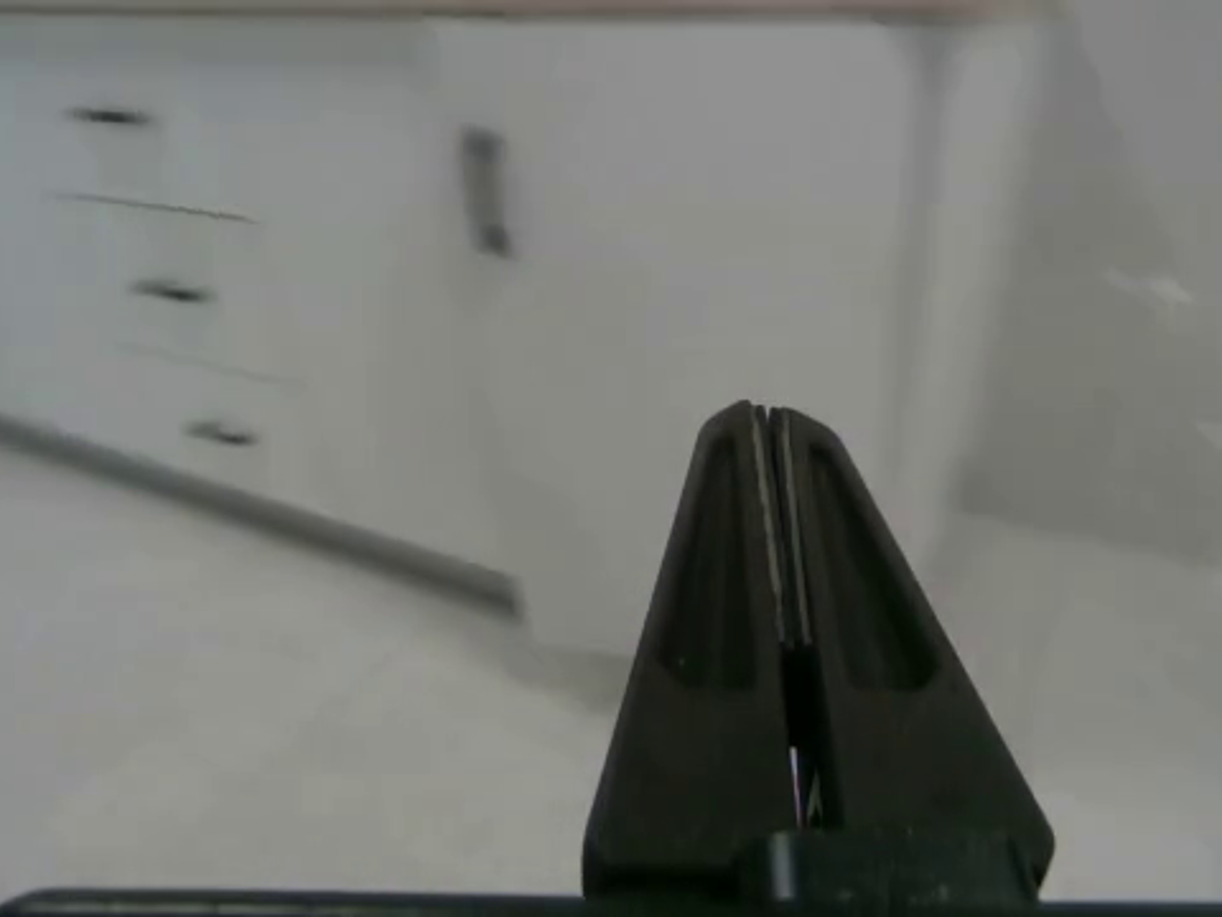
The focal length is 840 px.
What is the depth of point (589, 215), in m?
0.780
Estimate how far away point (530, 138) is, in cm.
76.8
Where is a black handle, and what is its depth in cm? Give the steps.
Position in the image: (479, 141)
Edge pixels: (479, 129), (491, 253)
Apparent span = √((491 - 479)² + (253 - 129)²) = 125 px
Actual span ≈ 11.8 cm
Depth = focal length × actual span / apparent span = 840 × 11.8 / 125 = 79.3 cm
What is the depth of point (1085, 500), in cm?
132.7
